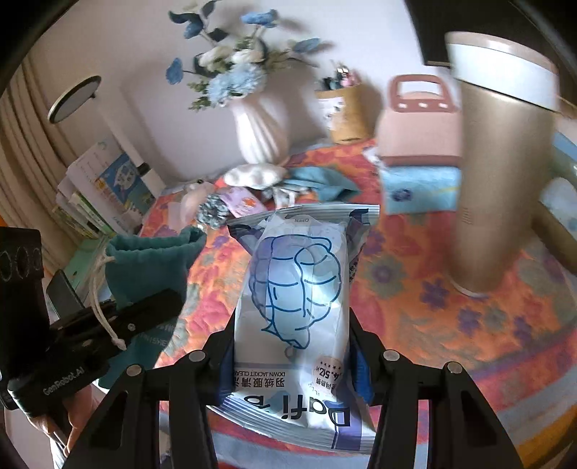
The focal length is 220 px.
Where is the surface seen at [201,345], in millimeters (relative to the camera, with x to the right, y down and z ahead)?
(-101, 101, 221)

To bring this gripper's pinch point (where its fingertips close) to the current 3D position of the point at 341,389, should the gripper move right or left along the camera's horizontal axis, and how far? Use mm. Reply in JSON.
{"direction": "right", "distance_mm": 19}

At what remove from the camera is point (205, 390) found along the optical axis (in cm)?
6.2

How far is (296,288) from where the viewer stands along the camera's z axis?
0.298 feet

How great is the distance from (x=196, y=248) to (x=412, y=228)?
218mm

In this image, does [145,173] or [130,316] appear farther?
[145,173]

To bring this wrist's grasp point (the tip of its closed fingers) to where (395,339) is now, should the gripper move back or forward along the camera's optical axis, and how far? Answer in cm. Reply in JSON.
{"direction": "forward", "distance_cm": 3.1}

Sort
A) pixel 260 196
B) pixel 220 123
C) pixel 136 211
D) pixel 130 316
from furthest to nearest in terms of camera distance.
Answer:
pixel 136 211, pixel 220 123, pixel 260 196, pixel 130 316

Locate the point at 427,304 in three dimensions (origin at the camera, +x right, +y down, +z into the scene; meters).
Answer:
(0.120, 0.043, 0.167)

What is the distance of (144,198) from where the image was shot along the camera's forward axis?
568 mm

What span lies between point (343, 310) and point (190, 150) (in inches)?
23.85

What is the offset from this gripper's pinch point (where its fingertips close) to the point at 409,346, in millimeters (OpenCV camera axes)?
(94, 37, 23)

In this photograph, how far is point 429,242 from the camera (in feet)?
0.67

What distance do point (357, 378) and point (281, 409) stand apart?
0.03 meters

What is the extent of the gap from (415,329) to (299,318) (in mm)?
129

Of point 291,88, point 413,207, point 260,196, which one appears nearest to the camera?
point 413,207

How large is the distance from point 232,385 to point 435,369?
0.08 meters

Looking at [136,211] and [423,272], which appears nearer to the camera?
[423,272]

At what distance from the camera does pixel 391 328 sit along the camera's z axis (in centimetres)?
16.8

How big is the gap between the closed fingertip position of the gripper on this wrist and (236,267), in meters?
0.17

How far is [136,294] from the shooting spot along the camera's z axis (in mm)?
112

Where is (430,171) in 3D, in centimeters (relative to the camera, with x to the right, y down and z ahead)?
(14.8, -9.0, 19.2)

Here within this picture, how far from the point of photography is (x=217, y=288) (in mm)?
269

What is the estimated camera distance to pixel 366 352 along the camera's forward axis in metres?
0.08

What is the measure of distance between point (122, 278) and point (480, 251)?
23.8 cm

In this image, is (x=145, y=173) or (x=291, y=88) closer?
(x=291, y=88)

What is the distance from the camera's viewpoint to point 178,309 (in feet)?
0.42
